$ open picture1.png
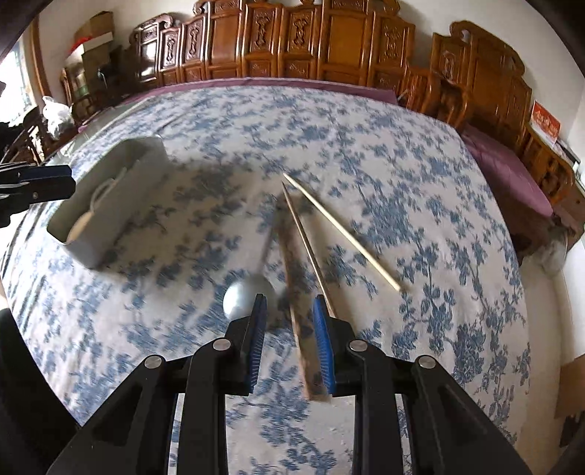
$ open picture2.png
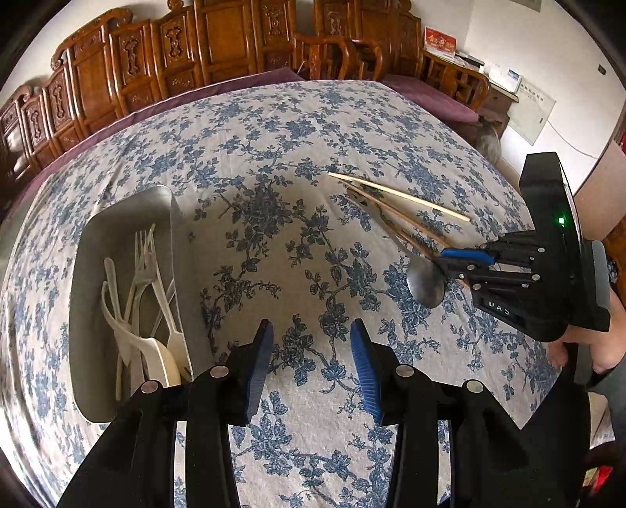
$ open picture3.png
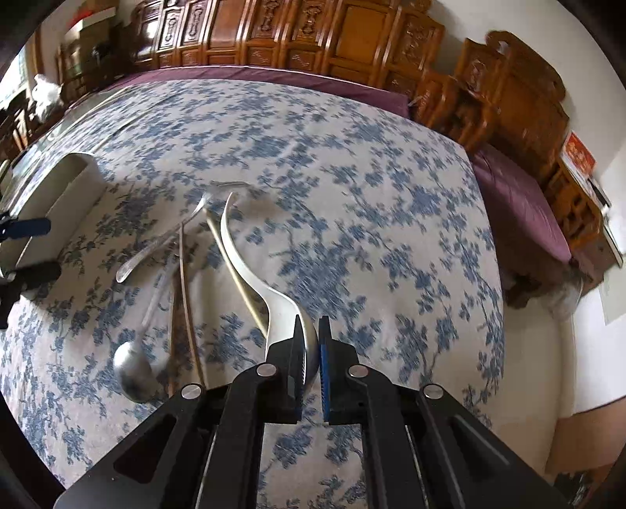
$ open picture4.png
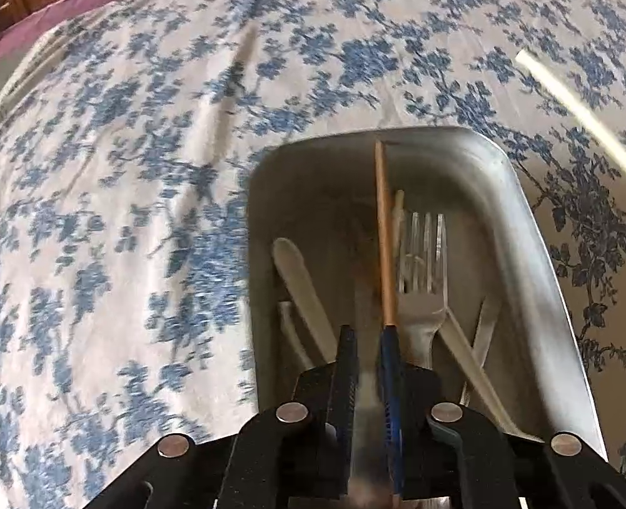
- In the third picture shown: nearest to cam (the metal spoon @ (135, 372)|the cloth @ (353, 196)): The metal spoon.
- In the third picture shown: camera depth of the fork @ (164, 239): 8.3 in.
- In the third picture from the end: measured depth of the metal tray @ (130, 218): 8.1 in.
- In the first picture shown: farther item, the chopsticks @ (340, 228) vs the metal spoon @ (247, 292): The chopsticks.
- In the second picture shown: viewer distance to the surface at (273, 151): 12.2 in.
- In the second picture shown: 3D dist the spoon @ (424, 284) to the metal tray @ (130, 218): 12.3 in.
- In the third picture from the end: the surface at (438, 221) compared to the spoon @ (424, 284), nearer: The spoon @ (424, 284).
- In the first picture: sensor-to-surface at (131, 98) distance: 44.9 in.
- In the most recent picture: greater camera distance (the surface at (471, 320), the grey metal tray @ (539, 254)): The surface at (471, 320).
